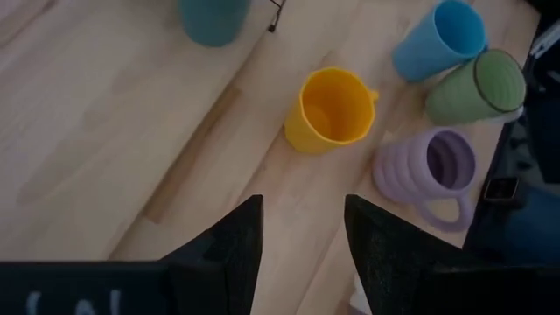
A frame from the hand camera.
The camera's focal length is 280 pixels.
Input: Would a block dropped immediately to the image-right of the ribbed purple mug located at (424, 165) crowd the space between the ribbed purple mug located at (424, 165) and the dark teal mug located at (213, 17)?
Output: no
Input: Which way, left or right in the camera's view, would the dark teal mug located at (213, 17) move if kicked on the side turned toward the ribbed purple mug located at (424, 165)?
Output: left
